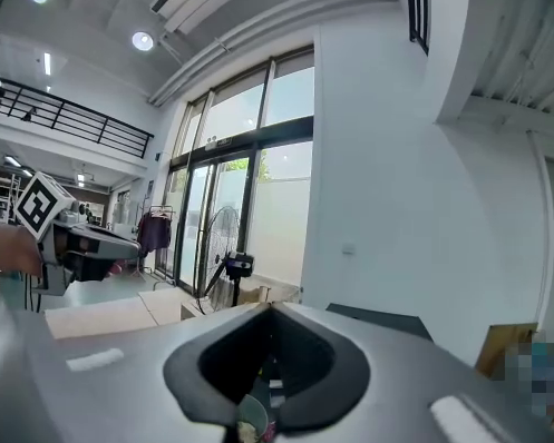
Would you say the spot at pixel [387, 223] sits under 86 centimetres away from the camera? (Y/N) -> N
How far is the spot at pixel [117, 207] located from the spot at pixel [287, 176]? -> 451 centimetres
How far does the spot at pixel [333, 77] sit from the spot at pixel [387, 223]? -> 159 centimetres
